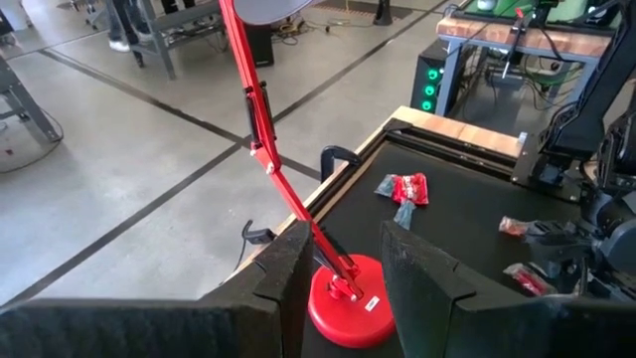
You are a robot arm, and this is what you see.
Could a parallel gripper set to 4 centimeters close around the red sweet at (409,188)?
nope
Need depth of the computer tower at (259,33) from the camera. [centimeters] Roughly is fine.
323 centimeters
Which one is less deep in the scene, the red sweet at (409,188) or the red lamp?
the red lamp
